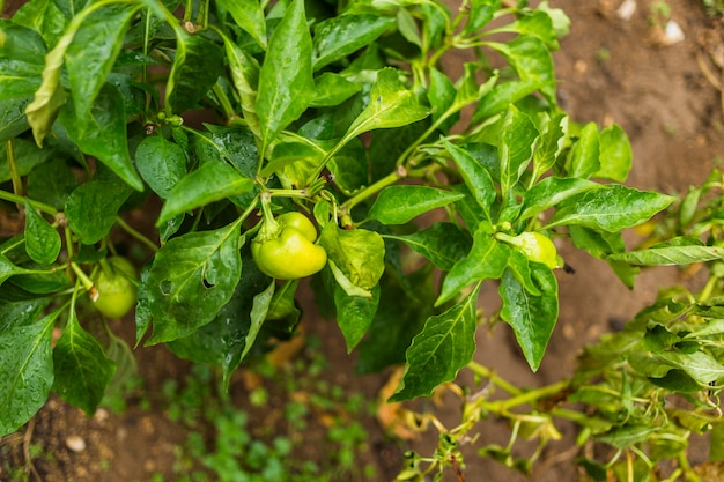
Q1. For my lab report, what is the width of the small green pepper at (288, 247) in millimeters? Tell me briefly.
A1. Around 44 millimetres across.

